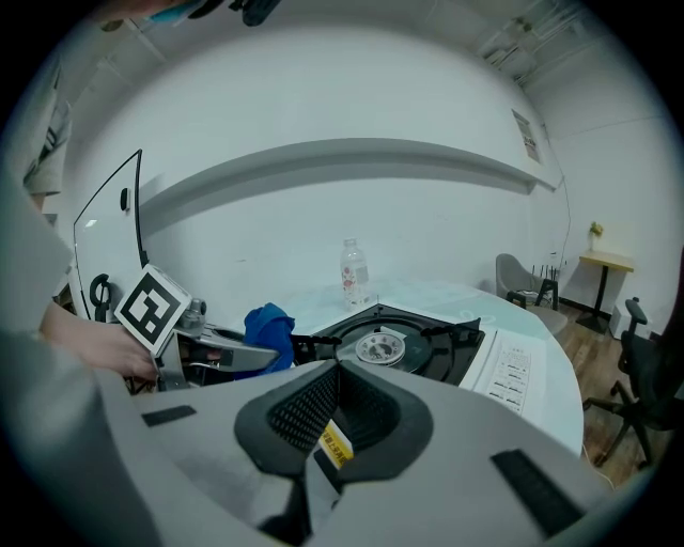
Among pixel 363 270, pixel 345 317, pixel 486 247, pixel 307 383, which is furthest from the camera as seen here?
pixel 486 247

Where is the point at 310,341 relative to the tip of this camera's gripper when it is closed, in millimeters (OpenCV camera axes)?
(-40, 39, 121)

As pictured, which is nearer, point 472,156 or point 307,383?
point 307,383

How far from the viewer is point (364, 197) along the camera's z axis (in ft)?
2.748

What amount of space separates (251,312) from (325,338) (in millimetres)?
111

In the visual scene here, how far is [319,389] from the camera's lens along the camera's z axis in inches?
3.06

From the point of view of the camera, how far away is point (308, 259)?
868 millimetres

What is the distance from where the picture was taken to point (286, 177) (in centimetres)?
76.3

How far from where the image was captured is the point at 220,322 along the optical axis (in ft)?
2.856

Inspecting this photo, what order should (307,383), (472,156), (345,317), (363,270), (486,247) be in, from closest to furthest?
(307,383) < (345,317) < (363,270) < (472,156) < (486,247)

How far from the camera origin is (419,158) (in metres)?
0.824

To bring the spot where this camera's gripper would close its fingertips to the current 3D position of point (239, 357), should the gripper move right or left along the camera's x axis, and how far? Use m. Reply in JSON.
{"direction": "left", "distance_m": 0.106}

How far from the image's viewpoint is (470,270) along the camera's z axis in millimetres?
1032

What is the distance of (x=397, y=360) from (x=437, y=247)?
1005 mm

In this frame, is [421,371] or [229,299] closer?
[421,371]

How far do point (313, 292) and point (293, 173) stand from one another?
65.1 centimetres

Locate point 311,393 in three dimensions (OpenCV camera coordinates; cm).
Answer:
(-1.5, 5.8, 7.1)

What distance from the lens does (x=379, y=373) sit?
8.3 centimetres

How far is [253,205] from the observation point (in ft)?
2.525

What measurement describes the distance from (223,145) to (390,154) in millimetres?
904

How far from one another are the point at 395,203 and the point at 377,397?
988 mm

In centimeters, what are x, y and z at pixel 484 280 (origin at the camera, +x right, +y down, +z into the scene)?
(116.7, 1.2, 107.3)

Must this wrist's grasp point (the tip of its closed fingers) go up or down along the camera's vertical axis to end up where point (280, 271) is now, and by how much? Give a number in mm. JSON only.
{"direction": "up", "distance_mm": 92}

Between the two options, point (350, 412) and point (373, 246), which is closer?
point (350, 412)

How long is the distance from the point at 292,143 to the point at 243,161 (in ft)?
0.865

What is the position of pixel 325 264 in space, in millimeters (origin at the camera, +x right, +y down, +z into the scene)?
(-92, -80, 886)

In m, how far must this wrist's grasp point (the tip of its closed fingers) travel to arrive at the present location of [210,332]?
0.159
